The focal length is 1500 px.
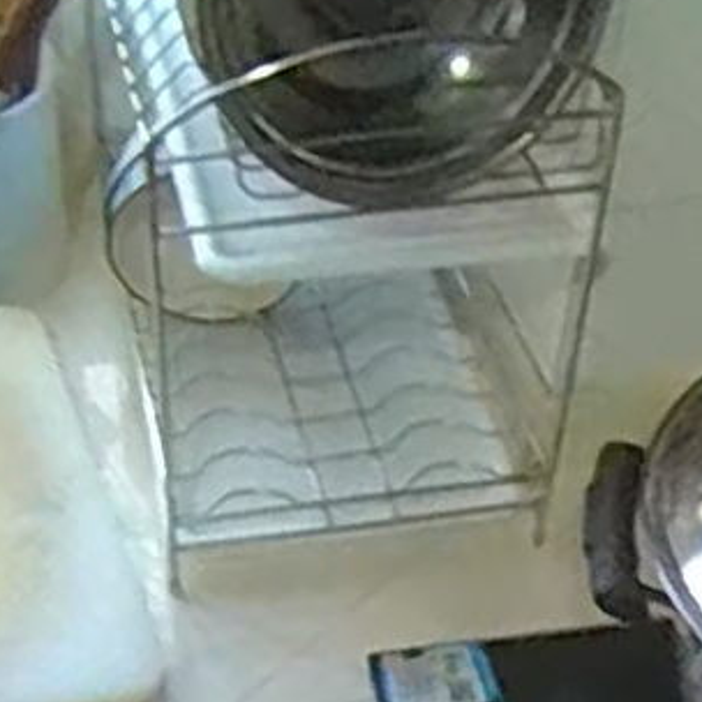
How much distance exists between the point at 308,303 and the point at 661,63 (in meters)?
0.32

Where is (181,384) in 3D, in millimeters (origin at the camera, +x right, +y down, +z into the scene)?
(-112, 22, 984)

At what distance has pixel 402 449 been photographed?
0.95 m

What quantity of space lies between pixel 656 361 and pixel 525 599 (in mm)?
166

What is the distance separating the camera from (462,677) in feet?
2.77

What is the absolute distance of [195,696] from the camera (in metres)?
0.84

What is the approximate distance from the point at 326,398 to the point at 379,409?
0.04 m

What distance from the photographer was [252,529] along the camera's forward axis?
91.0 cm

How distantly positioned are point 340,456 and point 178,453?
0.10m

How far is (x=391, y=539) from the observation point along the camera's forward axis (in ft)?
3.04

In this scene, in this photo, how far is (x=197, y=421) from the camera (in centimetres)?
94.9

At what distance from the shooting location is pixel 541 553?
0.94m

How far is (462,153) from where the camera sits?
0.78m

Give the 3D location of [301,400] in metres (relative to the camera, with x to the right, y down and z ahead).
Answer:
(-0.033, 0.033, 0.988)

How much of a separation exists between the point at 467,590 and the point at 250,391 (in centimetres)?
19.1

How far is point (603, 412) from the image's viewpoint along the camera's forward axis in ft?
3.06

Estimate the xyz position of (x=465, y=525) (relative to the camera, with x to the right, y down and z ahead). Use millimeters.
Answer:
(71, 109, 933)
